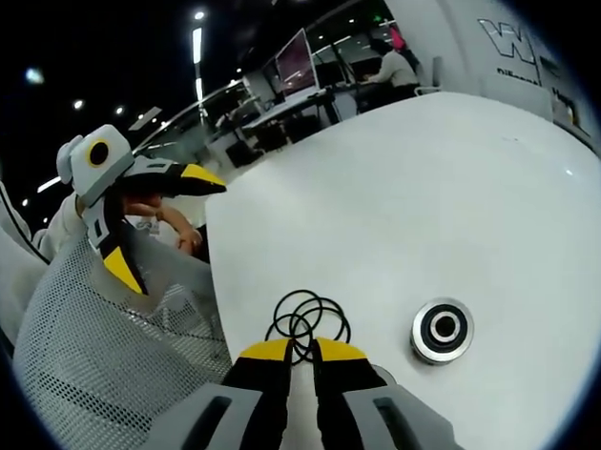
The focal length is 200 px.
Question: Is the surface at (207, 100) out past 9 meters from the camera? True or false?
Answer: False

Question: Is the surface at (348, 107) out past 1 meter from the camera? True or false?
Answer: True

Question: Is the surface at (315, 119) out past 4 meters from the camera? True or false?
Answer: False

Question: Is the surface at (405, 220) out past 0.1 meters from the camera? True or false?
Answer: True

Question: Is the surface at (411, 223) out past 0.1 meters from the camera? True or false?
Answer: True

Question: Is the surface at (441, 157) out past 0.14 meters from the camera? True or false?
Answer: True

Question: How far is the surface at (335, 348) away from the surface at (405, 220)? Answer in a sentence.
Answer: They're about 0.15 meters apart.

